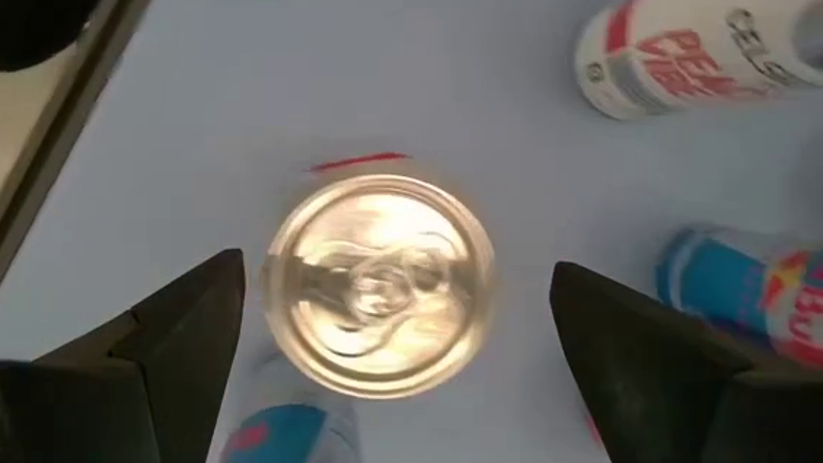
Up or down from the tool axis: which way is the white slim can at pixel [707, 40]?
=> Move up.
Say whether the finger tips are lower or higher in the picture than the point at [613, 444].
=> The finger tips are higher in the picture.
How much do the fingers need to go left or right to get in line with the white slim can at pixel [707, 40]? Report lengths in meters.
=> 0.104 m to the right or so.
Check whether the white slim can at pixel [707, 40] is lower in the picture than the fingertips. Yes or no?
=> No.
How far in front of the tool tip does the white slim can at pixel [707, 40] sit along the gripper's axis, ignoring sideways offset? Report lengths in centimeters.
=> About 7.0 cm, forward only.
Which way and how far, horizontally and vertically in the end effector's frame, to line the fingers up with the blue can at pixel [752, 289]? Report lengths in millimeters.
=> Go 155 mm to the right and 48 mm down.
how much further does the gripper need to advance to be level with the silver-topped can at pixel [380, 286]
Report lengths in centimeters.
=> About 1.2 cm.
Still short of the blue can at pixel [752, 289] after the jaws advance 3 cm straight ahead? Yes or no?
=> Yes
